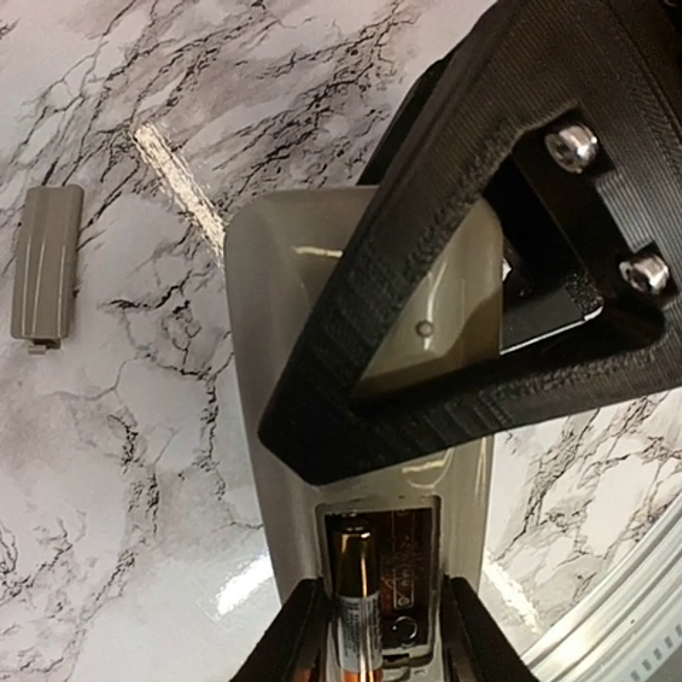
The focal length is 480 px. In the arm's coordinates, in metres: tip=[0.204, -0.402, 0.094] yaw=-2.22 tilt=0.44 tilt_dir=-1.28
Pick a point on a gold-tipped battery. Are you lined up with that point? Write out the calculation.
Gold-tipped battery: at (355, 554)
Spot straight below the gripper: (383, 600)
Gap right in the picture ~ -0.006 m
Gap up in the picture ~ 0.013 m
Picture right, in the arm's axes = (cos(yaw), sin(yaw)) = (cos(-2.22), sin(-2.22)) = (-0.605, -0.797)
Picture up, in the arm's axes = (-sin(yaw), cos(yaw)) = (0.797, -0.605)
Move = gap right * picture right + gap up * picture up = -0.006 * (-0.605, -0.797) + 0.013 * (0.797, -0.605) = (0.014, -0.003) m
New position = tip + move = (0.204, -0.402) + (0.014, -0.003) = (0.218, -0.405) m
Length of the move = sqrt(0.014**2 + (-0.003)**2) = 0.014 m
Lined up (within 0.02 m)? 0.014 < 0.02, so yes
